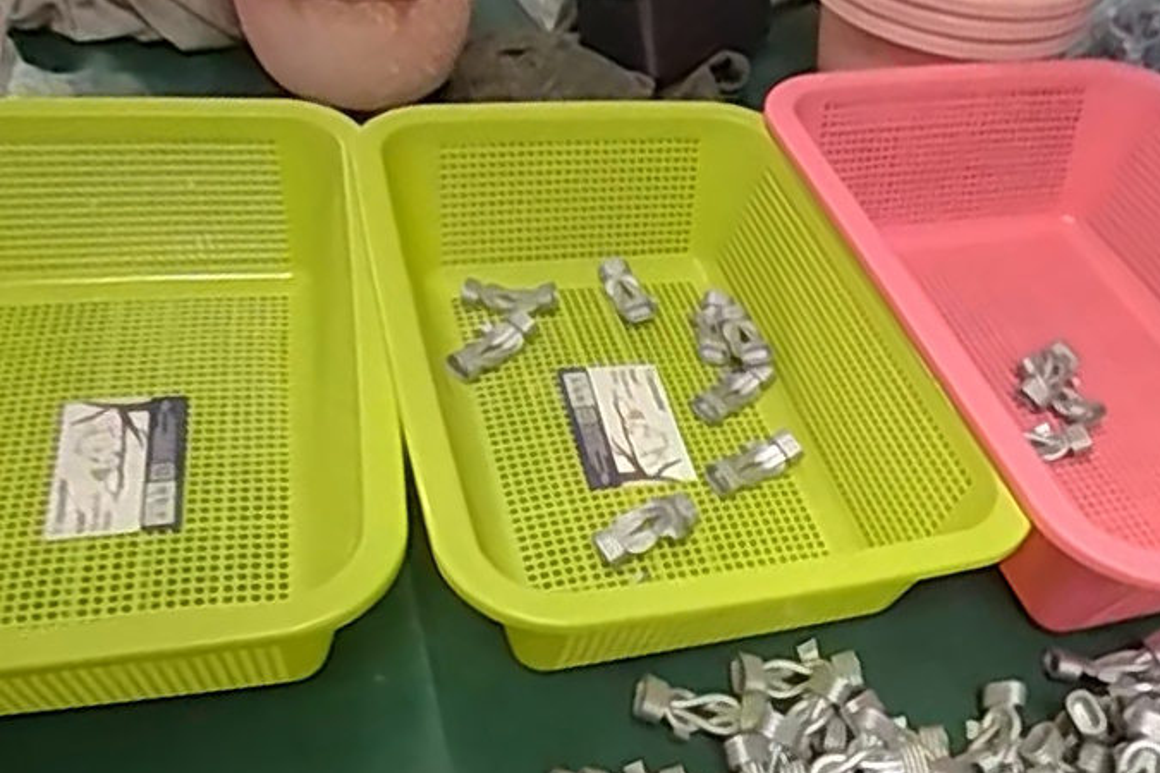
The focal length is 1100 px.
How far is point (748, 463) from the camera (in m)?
0.438
